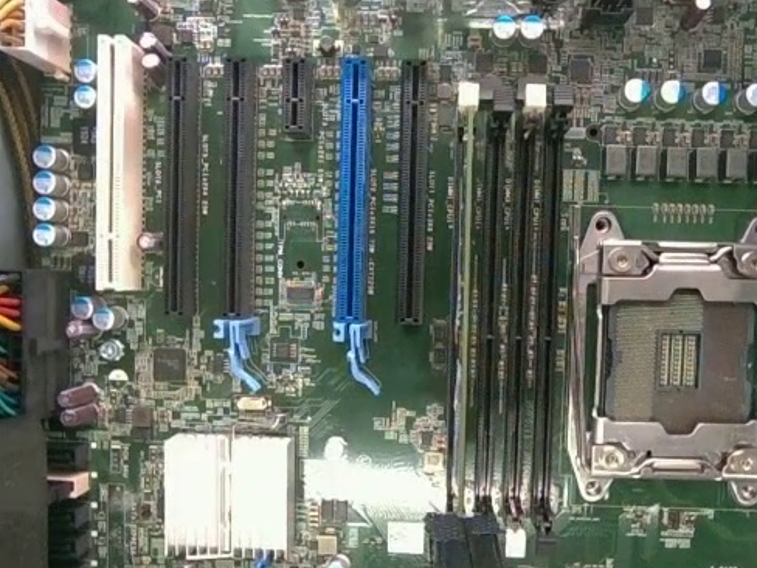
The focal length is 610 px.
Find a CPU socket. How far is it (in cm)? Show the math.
Location: (680, 382)
Endpoints: (682, 478), (689, 242)
Size in pixels = sqrt((689 - 682)^2 + (478 - 242)^2) = 236 px
Real size: about 8.3 cm
Depth = focal length * real size / size in pixels = 610 * 8.3 / 236 = 21.5 cm
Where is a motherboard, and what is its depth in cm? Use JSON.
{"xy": [453, 227], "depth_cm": 21.7}
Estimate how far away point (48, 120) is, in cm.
21.9
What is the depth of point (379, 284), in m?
0.220
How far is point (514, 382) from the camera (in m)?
0.218
